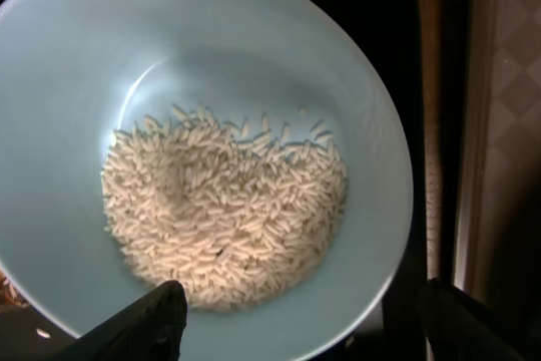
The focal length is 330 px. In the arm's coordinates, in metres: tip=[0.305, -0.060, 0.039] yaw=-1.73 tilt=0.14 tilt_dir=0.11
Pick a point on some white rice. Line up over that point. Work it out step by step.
White rice: at (222, 207)
Spot straight below the gripper: (304, 249)
Offset right in the image ~ -0.030 m
Offset up in the image ~ 0.015 m
Image right, in the arm's axes = (cos(yaw), sin(yaw)) = (cos(-1.73), sin(-1.73)) = (-0.159, -0.987)
Image up, in the arm's axes = (-sin(yaw), cos(yaw)) = (0.987, -0.159)
Move = offset right * image right + offset up * image up = -0.030 * (-0.159, -0.987) + 0.015 * (0.987, -0.159) = (0.020, 0.027) m
Target = tip + move = (0.305, -0.060) + (0.020, 0.027) = (0.325, -0.033) m
Distance to move = sqrt(0.020**2 + 0.027**2) = 0.034 m
Lined up before the move (within 0.02 m)? 0.034 >= 0.02, so no
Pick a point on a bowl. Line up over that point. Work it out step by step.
Bowl: at (91, 61)
Spot straight below the gripper: (304, 249)
Offset right in the image ~ -0.066 m
Offset up in the image ~ 0.064 m
Image right, in the arm's axes = (cos(yaw), sin(yaw)) = (cos(-1.73), sin(-1.73)) = (-0.159, -0.987)
Image up, in the arm's axes = (-sin(yaw), cos(yaw)) = (0.987, -0.159)
Move = offset right * image right + offset up * image up = -0.066 * (-0.159, -0.987) + 0.064 * (0.987, -0.159) = (0.074, 0.055) m
Target = tip + move = (0.305, -0.060) + (0.074, 0.055) = (0.379, -0.005) m
Distance to move = sqrt(0.074**2 + 0.055**2) = 0.092 m
Lined up before the move (within 0.02 m)? 0.092 >= 0.02, so no
